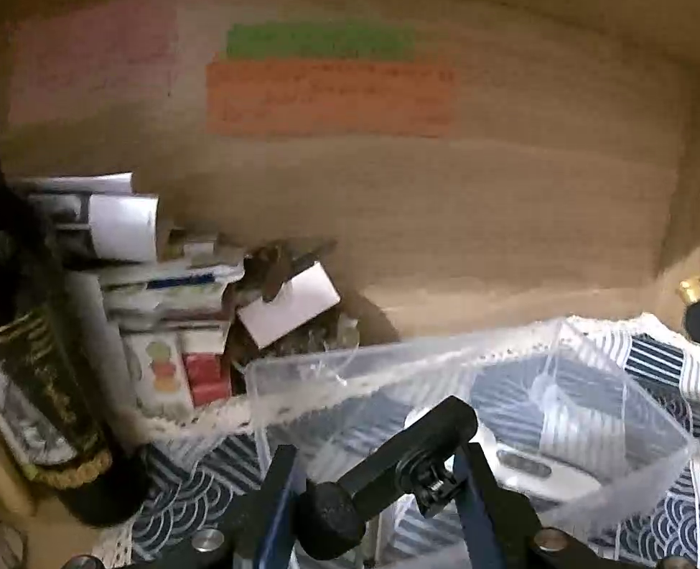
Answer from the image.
nearer the camera? the surface at column 386, row 75 or the surface at column 501, row 363
A) the surface at column 386, row 75
B) the surface at column 501, row 363
-> A
What's the camera depth reading for the surface at column 658, row 15?
A) 14.2cm
B) 20.9cm
-> B
From this vantage point, how far off is the surface at column 379, row 501?
A) 6.9cm
B) 4.6cm
C) 3.0cm
D) 10.4cm
-> D
Next: the surface at column 188, row 11 or the surface at column 595, row 501, which is closer to the camera?
A) the surface at column 188, row 11
B) the surface at column 595, row 501
-> B
What's the camera depth reading for the surface at column 343, row 57?
A) 6.6cm
B) 18.8cm
C) 31.8cm
D) 11.1cm
-> C
